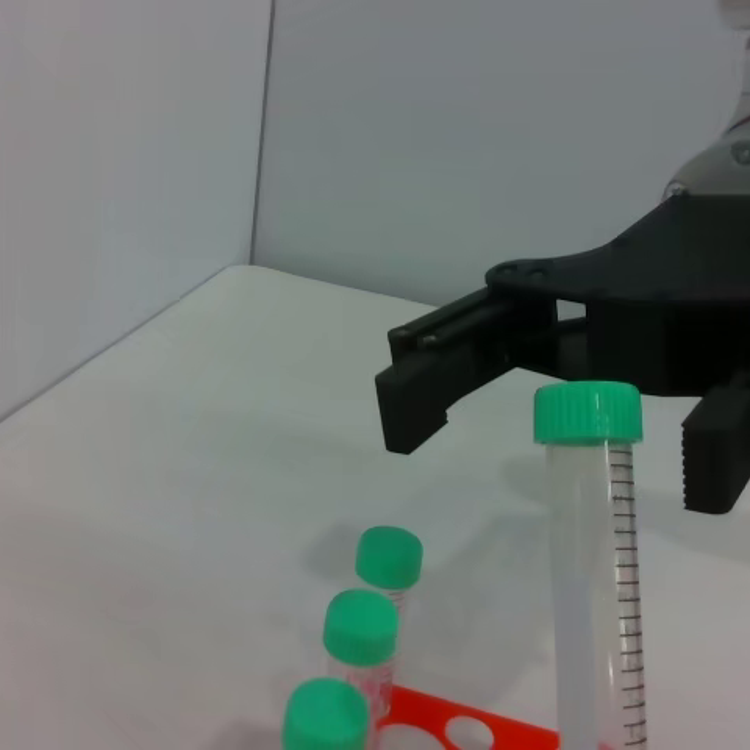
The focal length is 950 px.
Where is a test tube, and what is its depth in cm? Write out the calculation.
Location: (325, 710)
Edges: (286, 714), (367, 714)
Span in the image = 367 - 286 = 81 px
True span ≈ 2.0 cm
Distance = focal length · true span / span in the image = 950 · 2.0 / 81 = 23.5 cm
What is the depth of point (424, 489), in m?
0.553
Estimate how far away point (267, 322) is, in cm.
73.4
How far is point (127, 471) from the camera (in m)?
0.521
